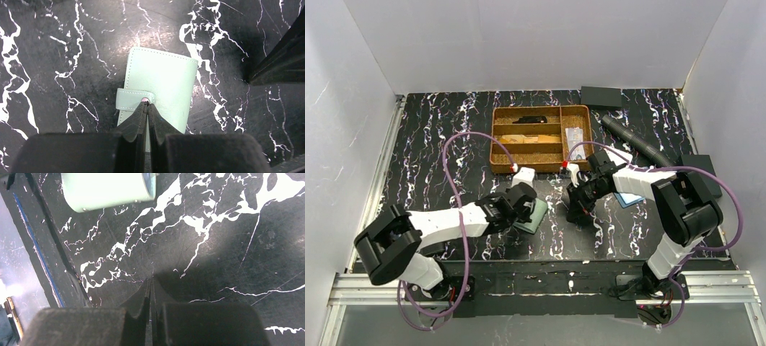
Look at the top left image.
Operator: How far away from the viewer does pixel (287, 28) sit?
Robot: 190mm
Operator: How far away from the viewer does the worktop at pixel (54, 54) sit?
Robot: 162mm
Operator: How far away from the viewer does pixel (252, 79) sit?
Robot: 177mm
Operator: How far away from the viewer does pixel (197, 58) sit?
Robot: 181mm
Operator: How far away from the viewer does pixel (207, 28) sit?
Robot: 178mm
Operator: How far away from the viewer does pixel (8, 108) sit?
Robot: 163mm
